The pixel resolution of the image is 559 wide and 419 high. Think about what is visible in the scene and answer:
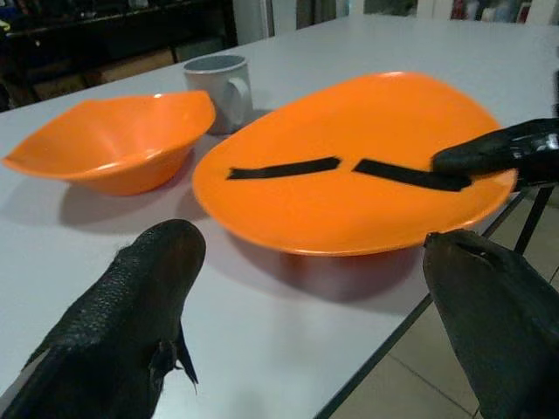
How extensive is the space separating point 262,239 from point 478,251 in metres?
0.141

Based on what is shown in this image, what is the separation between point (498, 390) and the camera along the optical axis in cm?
7.0

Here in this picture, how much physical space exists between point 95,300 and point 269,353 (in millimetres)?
149

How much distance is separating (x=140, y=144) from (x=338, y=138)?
224 mm

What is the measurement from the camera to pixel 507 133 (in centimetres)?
20.8

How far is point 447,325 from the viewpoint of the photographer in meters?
0.091

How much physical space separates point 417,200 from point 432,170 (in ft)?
0.101

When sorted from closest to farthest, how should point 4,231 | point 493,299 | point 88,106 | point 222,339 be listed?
point 493,299
point 222,339
point 4,231
point 88,106

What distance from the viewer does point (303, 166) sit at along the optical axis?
11.42 inches

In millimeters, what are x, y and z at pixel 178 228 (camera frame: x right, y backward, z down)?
(-26, -87, 4)

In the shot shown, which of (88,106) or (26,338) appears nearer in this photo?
(26,338)

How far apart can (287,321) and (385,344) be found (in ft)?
0.183

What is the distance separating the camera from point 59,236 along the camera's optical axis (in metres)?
0.293

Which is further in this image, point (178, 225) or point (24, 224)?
point (24, 224)

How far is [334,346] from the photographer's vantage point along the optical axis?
193 millimetres

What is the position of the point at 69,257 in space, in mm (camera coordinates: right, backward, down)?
(-165, -272, 36)

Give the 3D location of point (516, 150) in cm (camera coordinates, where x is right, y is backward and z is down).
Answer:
(13.1, -19.9, -3.4)

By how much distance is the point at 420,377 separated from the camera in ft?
2.801

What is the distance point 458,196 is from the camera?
0.216 metres

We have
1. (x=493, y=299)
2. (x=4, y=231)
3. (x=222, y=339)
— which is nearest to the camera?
(x=493, y=299)

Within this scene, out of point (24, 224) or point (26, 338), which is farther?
point (24, 224)

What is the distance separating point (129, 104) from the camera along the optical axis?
1.301 feet
